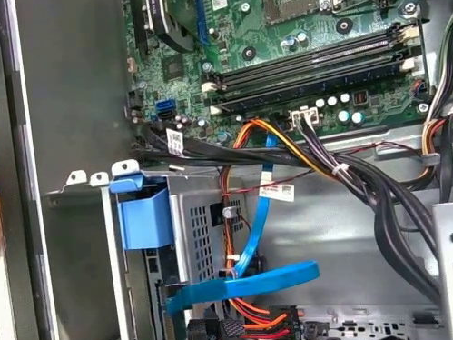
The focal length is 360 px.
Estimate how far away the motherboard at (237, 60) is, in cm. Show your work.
True span ≈ 24.7 cm
Endpoints: (128, 60), (423, 60)
Span in the image = 423 − 128 = 295 px
Distance from the camera = focal length × true span / span in the image = 360 × 24.7 / 295 = 30.1 cm
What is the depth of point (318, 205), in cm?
30.6
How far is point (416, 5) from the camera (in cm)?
25.4
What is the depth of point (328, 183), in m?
0.302
